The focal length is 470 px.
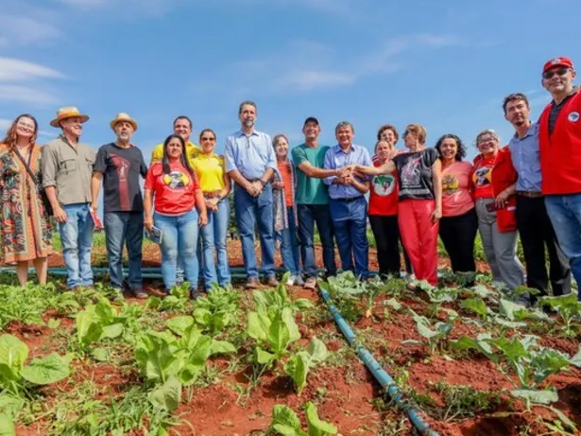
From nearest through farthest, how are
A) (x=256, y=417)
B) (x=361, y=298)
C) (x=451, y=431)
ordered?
1. (x=451, y=431)
2. (x=256, y=417)
3. (x=361, y=298)

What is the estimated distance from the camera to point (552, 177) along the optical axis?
321 cm

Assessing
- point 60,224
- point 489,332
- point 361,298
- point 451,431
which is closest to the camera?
point 451,431

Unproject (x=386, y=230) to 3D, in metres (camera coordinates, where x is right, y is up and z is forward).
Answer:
(1.00, -0.13, 4.82)

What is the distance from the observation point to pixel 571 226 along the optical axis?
324 centimetres

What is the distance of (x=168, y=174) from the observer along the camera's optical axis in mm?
4390

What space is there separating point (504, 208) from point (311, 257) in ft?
6.40

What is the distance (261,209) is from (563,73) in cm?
285

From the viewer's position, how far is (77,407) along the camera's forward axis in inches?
84.3

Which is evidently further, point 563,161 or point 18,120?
point 18,120

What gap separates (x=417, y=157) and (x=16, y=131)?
365 centimetres

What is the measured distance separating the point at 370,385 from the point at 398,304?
42.5 inches

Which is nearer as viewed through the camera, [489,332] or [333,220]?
[489,332]

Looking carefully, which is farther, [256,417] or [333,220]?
[333,220]

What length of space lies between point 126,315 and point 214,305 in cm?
65

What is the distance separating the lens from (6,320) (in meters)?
3.25

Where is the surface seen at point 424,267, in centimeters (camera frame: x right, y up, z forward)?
(127, -46, 440)

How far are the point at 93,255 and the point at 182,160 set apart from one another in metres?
4.07

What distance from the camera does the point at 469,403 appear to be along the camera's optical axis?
188 cm

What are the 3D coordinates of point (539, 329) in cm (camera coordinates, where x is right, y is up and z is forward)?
(156, -70, 290)

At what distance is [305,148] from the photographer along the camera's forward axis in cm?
497

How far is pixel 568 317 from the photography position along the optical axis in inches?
110

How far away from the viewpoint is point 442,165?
4824 millimetres
